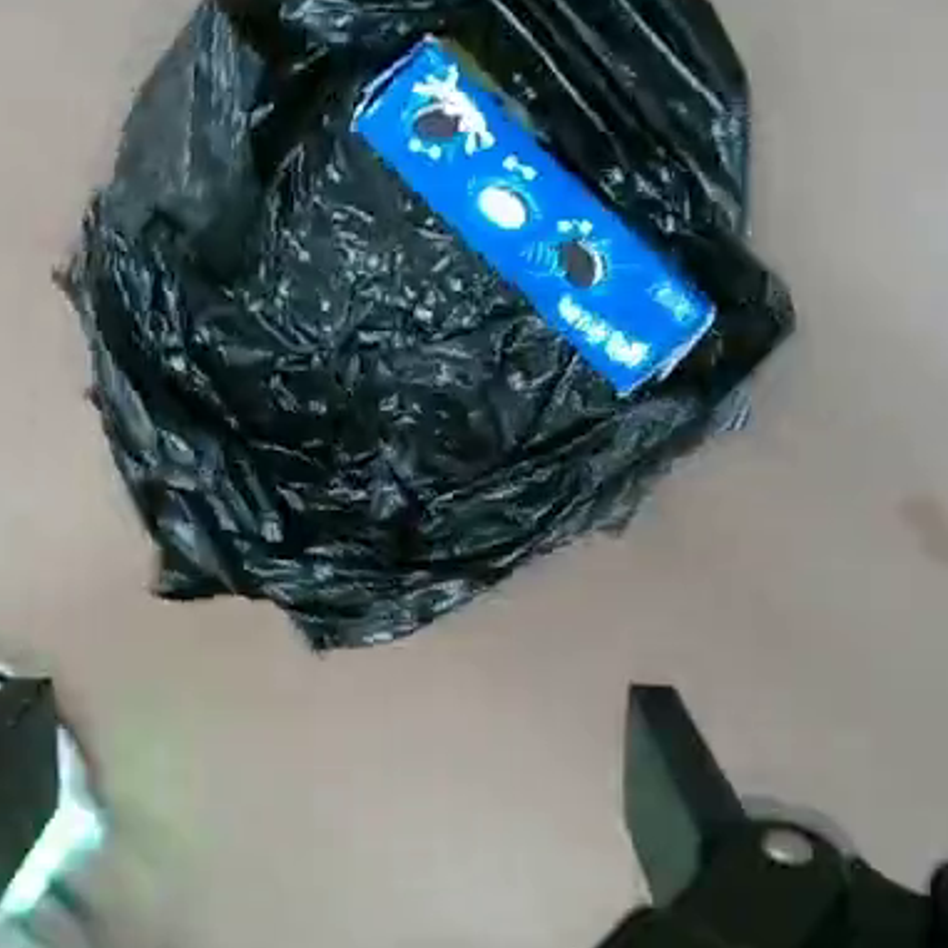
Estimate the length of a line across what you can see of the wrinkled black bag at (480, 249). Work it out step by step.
Actual size ≈ 33.0 cm
Edge pixels: (96, 365), (746, 169)
Size in the image = √((746 − 96)² + (365 − 169)²) = 679 px
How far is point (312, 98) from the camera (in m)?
0.466
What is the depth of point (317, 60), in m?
0.440
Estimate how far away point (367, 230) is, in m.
0.496
